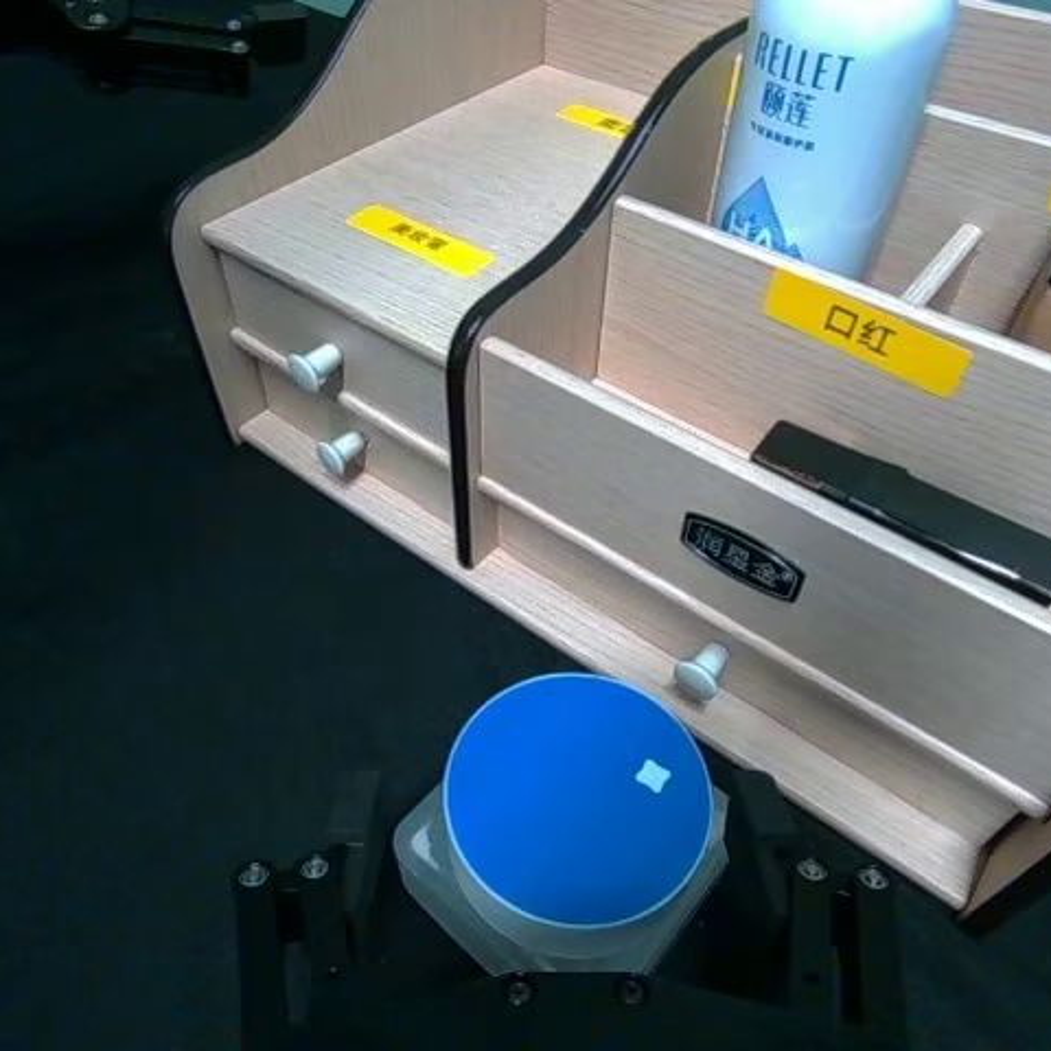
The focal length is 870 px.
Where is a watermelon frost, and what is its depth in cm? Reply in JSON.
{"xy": [581, 795], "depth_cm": 16.9}
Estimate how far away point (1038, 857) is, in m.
0.171
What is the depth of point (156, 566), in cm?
27.6
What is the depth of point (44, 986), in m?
0.195
